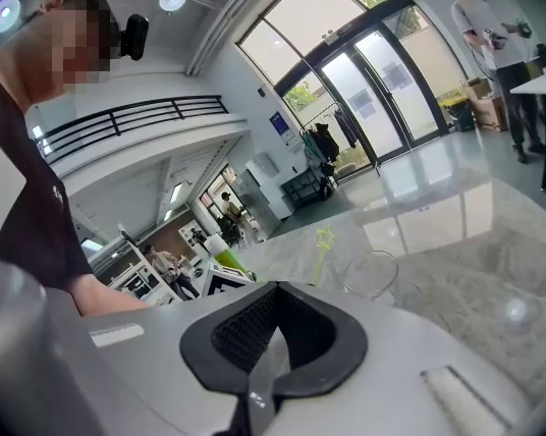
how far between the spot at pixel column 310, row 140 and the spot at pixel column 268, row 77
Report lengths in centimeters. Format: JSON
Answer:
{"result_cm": 180}
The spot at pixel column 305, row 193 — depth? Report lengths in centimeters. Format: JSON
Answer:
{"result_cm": 338}
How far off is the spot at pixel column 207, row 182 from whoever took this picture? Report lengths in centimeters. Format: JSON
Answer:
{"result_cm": 529}
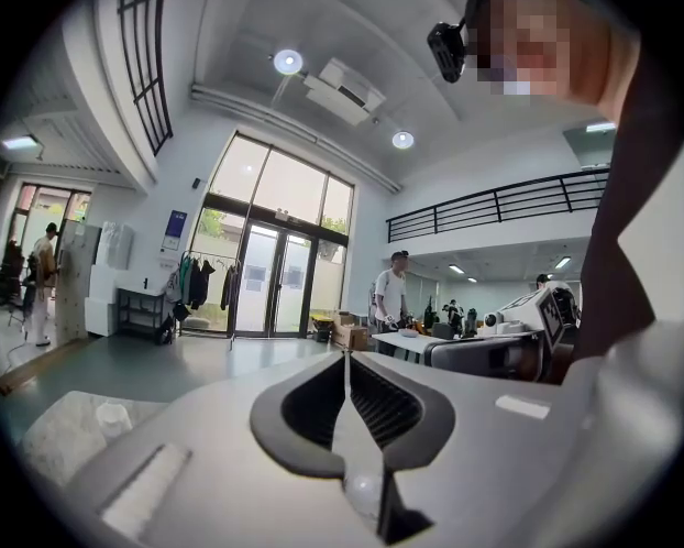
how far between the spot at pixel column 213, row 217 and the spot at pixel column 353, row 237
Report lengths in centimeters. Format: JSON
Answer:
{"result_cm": 315}
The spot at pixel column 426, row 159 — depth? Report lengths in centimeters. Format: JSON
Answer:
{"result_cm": 387}
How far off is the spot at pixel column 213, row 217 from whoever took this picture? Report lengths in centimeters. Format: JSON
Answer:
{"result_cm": 259}
